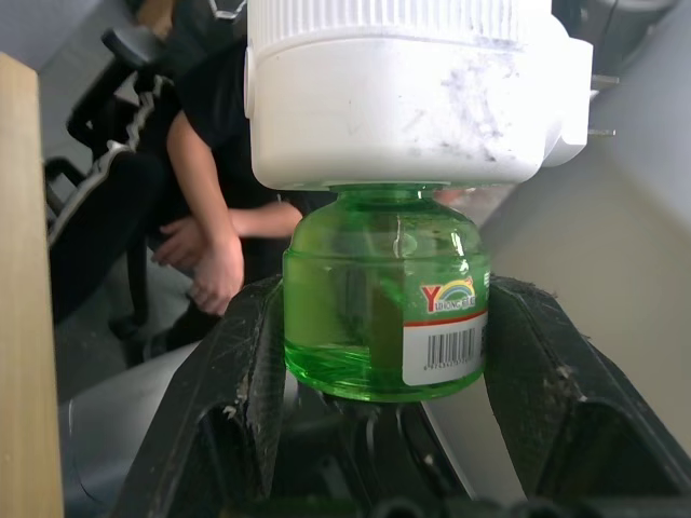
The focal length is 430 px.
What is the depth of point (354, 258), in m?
0.07
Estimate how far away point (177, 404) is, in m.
0.06
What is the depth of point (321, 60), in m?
0.06
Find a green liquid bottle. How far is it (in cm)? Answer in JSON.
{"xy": [387, 269], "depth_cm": 7.3}
